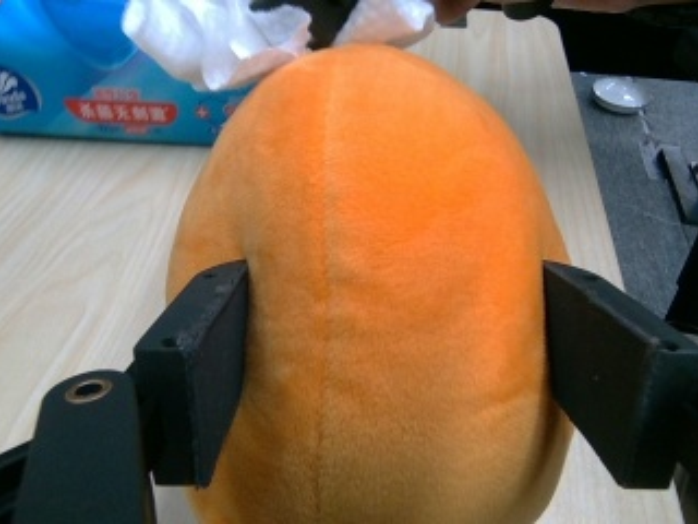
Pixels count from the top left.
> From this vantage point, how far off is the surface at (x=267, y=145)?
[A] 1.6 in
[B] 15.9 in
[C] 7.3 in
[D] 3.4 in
[D] 3.4 in
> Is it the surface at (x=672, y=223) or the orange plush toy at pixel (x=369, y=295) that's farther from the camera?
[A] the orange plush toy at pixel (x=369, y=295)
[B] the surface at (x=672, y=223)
[B] the surface at (x=672, y=223)
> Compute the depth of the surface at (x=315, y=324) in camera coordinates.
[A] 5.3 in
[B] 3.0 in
[B] 3.0 in
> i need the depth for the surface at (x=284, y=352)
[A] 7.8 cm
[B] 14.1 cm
[A] 7.8 cm
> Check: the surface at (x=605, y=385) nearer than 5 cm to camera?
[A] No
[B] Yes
[A] No
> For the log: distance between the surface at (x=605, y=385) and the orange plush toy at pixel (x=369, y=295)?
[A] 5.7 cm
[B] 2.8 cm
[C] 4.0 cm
[C] 4.0 cm
